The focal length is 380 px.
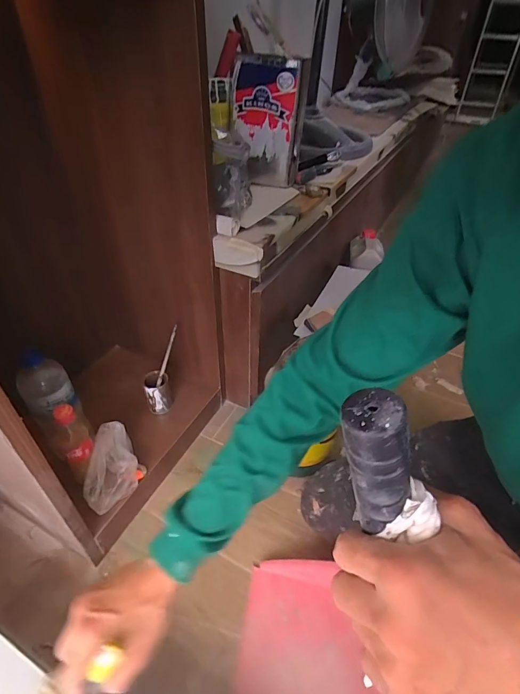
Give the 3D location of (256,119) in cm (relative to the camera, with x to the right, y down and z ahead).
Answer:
(-0.9, -50.6, 83.7)

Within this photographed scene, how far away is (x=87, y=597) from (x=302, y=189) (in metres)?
0.84

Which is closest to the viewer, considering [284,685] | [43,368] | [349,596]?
[349,596]

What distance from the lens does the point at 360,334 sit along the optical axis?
332 mm

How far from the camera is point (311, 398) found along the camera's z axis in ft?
1.25

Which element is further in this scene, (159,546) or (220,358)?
(220,358)

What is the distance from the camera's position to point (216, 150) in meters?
0.60

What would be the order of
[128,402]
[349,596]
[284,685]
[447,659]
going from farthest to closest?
[128,402] → [284,685] → [349,596] → [447,659]

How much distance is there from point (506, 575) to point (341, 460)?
523mm

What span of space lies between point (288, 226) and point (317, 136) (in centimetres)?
52.7

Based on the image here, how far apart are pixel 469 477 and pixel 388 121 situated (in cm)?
169.0

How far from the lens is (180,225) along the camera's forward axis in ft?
3.33

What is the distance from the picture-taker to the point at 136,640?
1.115 feet

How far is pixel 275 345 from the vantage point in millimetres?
833

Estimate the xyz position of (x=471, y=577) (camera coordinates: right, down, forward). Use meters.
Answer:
(0.097, 0.106, 0.172)

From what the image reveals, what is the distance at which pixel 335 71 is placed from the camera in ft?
6.63

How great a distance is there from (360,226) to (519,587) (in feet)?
4.31

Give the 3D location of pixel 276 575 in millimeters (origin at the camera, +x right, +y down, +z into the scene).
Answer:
(29, 394, 647)

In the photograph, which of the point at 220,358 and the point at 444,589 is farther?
the point at 220,358

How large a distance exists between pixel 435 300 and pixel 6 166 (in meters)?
0.74

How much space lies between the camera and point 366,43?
179.5cm

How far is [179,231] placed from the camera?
102.6 centimetres

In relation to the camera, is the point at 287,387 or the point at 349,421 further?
the point at 287,387
